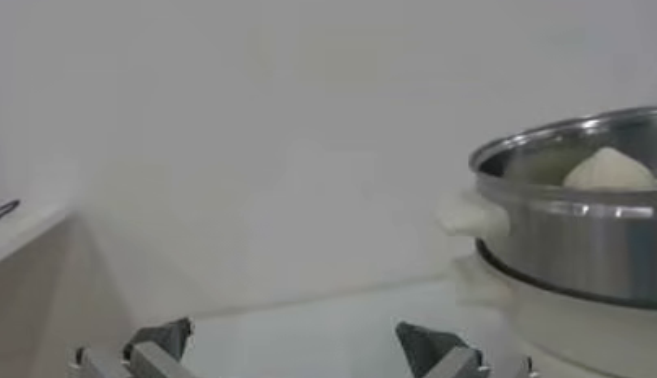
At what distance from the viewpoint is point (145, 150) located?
2.358 feet

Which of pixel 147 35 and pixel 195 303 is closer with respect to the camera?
pixel 147 35

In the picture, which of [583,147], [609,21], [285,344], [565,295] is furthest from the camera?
[609,21]

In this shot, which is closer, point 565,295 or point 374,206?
point 565,295

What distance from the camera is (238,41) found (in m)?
0.695

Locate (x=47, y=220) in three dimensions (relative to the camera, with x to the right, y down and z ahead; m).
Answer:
(-0.362, 0.041, 0.655)

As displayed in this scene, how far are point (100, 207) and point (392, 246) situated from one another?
16.44 inches

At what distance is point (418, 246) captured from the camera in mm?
761

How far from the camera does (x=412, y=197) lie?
74.7 cm

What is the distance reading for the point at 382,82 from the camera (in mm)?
713

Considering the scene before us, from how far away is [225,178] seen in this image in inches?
28.76

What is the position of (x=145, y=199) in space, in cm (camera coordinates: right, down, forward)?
(-25.9, 1.5, 73.3)

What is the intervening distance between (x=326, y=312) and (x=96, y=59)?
0.458 metres

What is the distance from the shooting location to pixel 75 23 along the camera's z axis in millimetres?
681

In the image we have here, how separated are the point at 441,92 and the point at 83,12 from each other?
0.482 m

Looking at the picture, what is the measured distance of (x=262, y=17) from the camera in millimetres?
690

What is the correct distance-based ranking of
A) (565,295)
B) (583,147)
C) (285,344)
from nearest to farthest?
(565,295) → (583,147) → (285,344)

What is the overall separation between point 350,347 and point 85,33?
20.75 inches

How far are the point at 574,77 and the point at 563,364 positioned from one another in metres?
0.442

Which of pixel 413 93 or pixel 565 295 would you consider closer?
pixel 565 295

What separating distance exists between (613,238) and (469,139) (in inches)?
15.87

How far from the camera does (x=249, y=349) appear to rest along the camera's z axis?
2.155 feet

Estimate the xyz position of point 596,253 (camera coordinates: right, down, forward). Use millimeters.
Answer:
(167, 41, 353)
